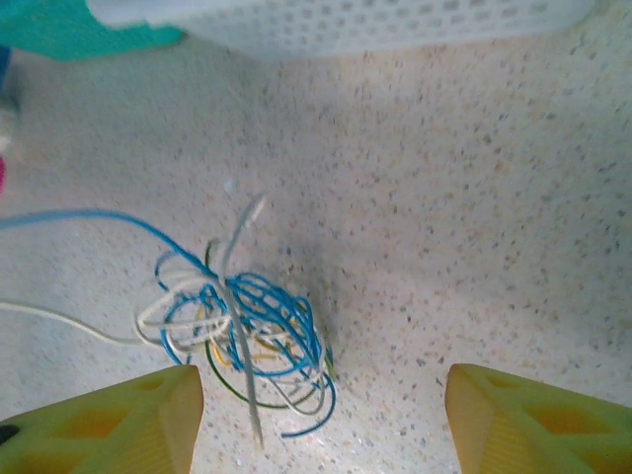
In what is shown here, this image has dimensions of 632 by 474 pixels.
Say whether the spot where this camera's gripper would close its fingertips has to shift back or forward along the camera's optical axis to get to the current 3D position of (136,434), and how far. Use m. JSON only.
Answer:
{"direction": "back", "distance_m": 0.029}

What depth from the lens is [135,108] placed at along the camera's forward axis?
0.341m

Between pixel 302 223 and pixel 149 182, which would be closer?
pixel 302 223

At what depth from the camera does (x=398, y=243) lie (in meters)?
0.202

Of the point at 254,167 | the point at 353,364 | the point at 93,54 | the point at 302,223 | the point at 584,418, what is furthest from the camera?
the point at 93,54

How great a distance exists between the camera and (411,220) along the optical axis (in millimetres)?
201

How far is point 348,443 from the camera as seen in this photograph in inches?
7.69

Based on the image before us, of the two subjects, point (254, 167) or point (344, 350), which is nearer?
point (344, 350)

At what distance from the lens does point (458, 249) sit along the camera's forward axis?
0.186 m

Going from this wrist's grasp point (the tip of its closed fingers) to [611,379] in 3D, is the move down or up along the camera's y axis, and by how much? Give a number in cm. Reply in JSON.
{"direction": "down", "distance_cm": 2.0}

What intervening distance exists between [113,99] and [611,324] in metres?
0.411

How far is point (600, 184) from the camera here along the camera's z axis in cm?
16.3

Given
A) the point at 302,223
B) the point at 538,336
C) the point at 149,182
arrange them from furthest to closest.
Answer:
the point at 149,182, the point at 302,223, the point at 538,336

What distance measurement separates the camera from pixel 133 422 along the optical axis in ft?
0.217

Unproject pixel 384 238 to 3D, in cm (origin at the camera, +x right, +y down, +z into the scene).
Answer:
(3.6, -0.1, 20.6)

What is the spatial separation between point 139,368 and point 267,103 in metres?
0.211

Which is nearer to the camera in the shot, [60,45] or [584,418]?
[584,418]

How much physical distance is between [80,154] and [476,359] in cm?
38.8

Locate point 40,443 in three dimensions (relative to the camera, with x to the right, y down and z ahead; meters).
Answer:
(-0.044, 0.032, 0.060)

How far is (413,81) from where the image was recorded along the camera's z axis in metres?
0.214

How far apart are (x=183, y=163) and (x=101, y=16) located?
12.0cm

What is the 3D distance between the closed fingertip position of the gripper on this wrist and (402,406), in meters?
0.111

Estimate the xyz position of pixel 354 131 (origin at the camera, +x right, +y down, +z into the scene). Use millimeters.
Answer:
(21, -64, 227)

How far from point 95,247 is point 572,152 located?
0.350 m

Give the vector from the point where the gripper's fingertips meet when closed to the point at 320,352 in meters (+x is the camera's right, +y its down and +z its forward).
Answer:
(0.000, 0.023, 0.107)

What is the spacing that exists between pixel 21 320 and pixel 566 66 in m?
0.475

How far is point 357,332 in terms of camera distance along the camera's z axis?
204 mm
